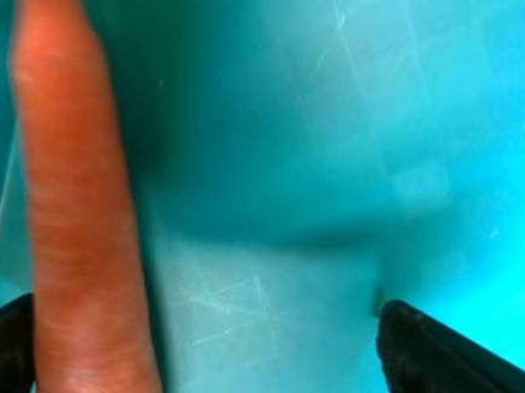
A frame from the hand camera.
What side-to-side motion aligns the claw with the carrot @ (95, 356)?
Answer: 2.3 centimetres left
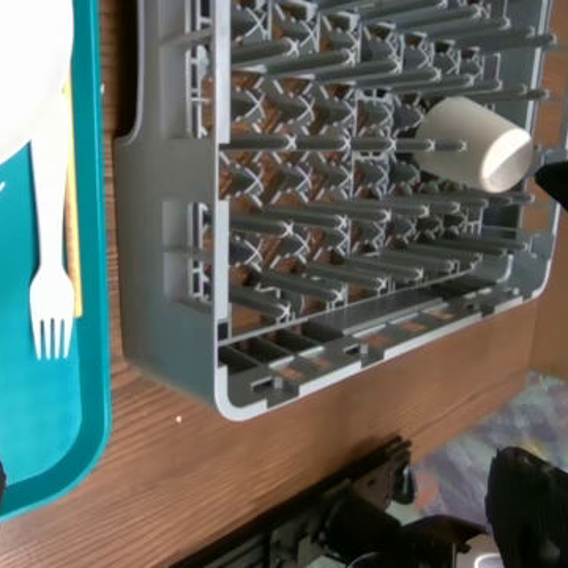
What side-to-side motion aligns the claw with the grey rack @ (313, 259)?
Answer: 5.8 centimetres right
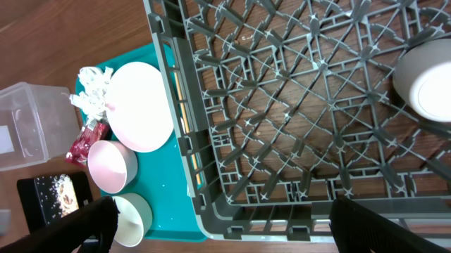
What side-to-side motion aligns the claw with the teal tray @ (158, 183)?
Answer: 14.4 centimetres left
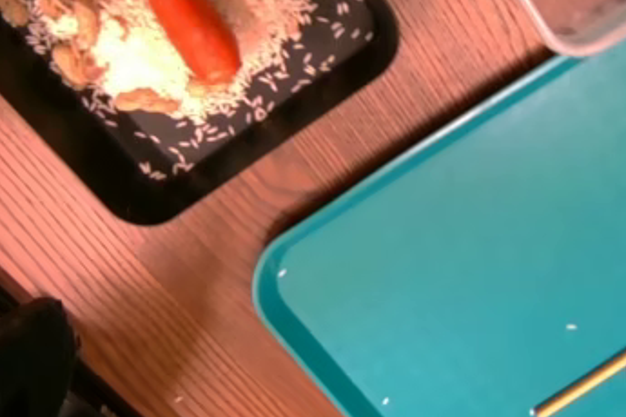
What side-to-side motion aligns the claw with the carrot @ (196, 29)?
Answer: 7.8 centimetres left
